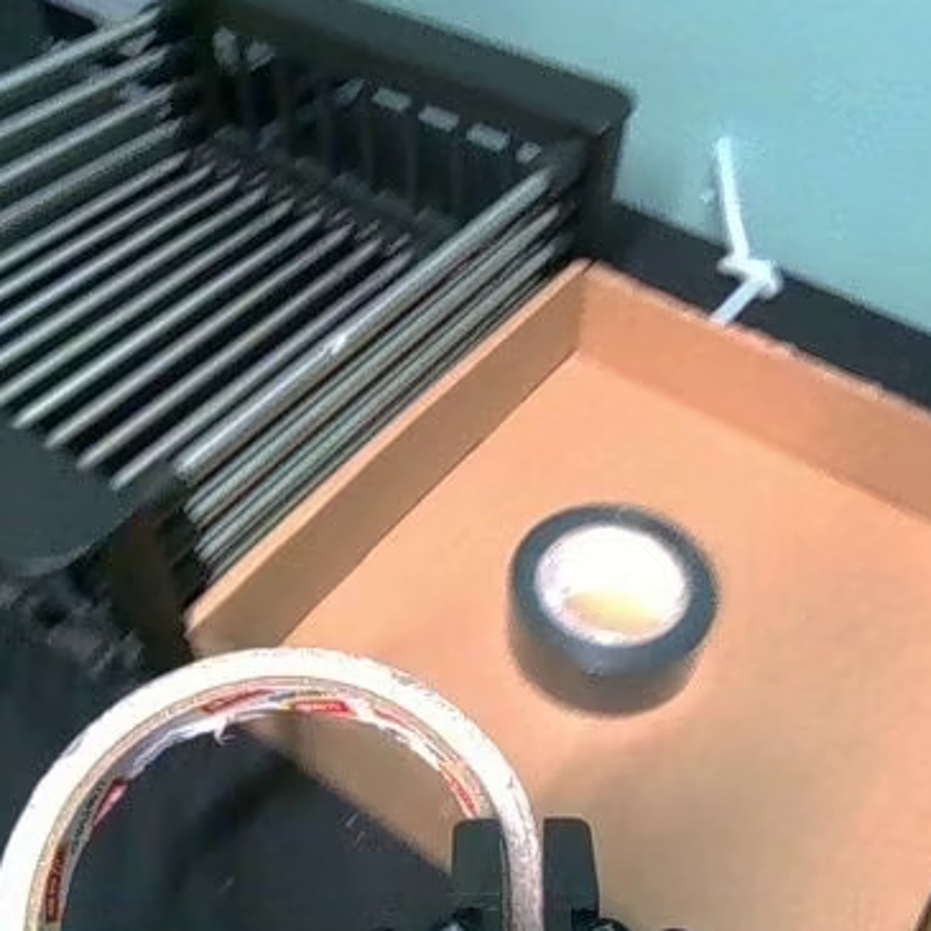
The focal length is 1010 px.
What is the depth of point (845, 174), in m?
0.402
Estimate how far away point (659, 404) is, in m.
0.374
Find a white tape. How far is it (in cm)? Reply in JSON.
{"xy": [233, 689], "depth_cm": 18.7}
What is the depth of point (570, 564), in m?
0.292
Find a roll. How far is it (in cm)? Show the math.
Pixel: (613, 590)
Endpoints: (613, 506), (613, 712)
Apparent size = 712 - 506 = 206 px
True size ≈ 6.2 cm
Distance = focal length × true size / apparent size = 1010 × 6.2 / 206 = 30.4 cm
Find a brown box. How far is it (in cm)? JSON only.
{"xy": [827, 807], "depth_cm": 27.1}
